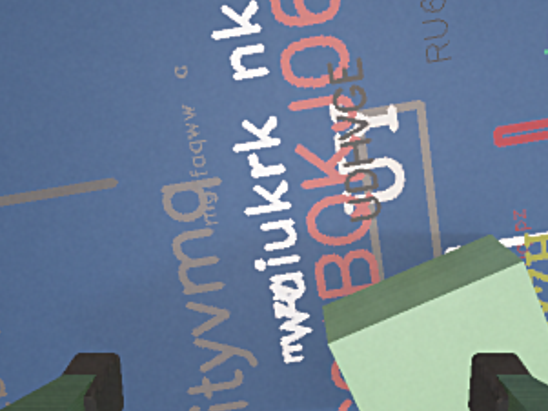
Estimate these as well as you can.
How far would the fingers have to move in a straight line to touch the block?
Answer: 102 mm
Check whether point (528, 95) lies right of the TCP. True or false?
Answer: true
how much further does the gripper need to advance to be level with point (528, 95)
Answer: 127 mm
